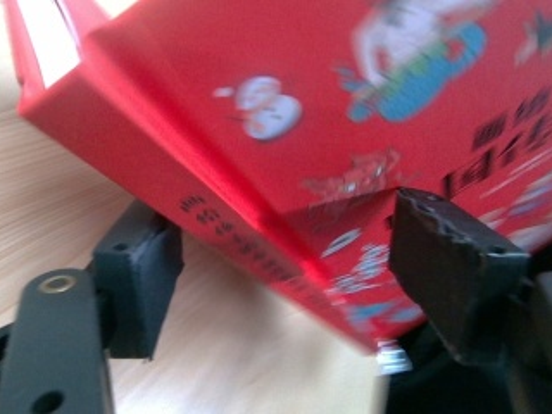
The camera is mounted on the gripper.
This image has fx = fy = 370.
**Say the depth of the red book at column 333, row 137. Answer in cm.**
Roughly 10.7 centimeters.

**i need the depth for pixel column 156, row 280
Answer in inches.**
3.1 inches, roughly.

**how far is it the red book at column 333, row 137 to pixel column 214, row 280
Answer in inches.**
It comes to 6.9 inches.

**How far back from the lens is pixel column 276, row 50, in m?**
Maybe 0.070 meters.

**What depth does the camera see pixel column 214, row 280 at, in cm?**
The camera is 25.6 centimeters from pixel column 214, row 280.

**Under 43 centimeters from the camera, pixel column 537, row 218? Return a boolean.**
true

